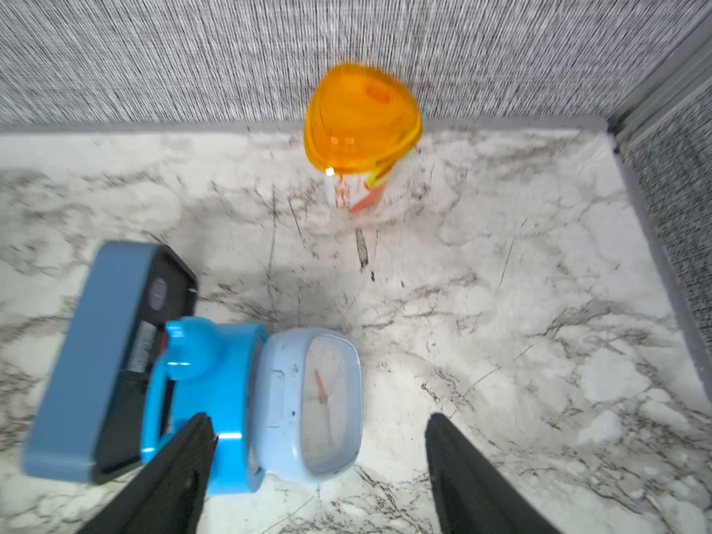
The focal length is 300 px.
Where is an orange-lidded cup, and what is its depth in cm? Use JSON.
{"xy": [361, 122], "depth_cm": 24.1}
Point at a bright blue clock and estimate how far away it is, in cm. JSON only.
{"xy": [209, 369], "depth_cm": 18.1}
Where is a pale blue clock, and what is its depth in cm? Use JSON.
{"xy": [306, 397], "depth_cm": 19.8}
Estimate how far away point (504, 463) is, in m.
0.24
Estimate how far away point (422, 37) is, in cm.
28.9
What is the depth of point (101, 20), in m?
0.28
